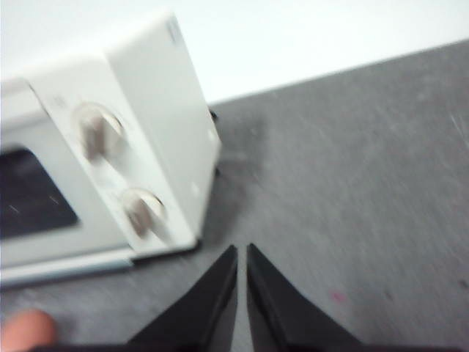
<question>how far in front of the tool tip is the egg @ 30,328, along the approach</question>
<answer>10.4 cm</answer>
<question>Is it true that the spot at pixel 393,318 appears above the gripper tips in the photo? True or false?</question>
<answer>false</answer>
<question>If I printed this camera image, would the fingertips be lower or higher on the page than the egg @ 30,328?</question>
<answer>higher</answer>
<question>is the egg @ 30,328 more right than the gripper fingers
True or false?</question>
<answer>false</answer>
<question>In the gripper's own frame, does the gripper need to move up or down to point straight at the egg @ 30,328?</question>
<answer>down</answer>
